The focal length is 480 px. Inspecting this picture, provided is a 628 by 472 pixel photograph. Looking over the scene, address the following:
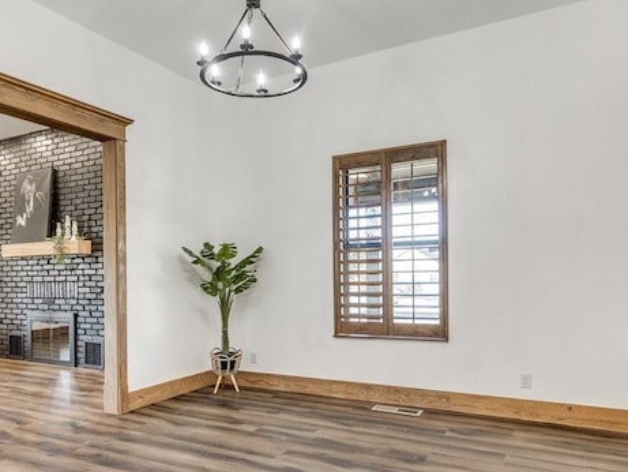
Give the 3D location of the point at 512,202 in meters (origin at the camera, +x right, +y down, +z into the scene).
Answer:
(1.67, -0.28, 4.15)

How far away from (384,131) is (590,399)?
286cm

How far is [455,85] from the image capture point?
4.45 meters

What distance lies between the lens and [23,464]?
309 centimetres

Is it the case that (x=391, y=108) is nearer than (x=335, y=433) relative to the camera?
No

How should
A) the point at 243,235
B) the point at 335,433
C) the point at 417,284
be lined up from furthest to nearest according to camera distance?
the point at 243,235 → the point at 417,284 → the point at 335,433

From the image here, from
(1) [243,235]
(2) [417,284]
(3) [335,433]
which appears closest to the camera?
(3) [335,433]

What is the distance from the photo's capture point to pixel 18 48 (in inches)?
143

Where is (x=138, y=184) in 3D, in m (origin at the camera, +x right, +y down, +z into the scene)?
(-1.70, -0.49, 4.64)

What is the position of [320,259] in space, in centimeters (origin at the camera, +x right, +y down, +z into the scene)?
(7, 25, 495)

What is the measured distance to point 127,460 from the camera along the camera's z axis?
10.4 ft

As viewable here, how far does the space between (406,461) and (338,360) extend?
5.60ft

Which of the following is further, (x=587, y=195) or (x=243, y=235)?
(x=243, y=235)

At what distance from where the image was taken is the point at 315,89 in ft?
16.7

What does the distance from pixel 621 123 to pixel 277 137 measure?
3109 millimetres

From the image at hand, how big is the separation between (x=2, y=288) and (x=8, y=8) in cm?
506

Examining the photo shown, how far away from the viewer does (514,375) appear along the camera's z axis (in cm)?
408

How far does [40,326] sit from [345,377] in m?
4.73

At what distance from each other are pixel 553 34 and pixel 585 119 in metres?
0.76

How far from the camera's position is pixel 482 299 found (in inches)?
166

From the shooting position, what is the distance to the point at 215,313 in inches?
215

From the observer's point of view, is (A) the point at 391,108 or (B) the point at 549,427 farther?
(A) the point at 391,108

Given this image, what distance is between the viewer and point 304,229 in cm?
506
